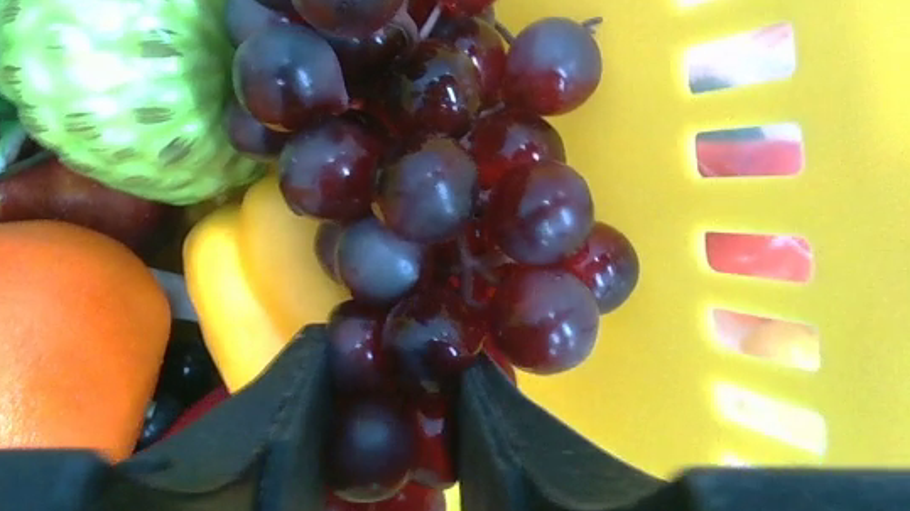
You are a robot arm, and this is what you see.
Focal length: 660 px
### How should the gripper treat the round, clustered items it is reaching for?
Hold them with a light, even squeeze and lift slowly so that none get crushed or pulled off the stem.

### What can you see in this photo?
There is a bunch of dark red grapes, an orange fruit, a bumpy green fruit, something yellow that looks like bananas, and a yellow slotted basket, with dark gripper fingers at the bottom.

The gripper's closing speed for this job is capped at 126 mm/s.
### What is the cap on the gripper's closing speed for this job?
The closing speed is capped at 126 mm/s.

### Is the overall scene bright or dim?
Bright

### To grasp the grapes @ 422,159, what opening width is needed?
1.8 cm

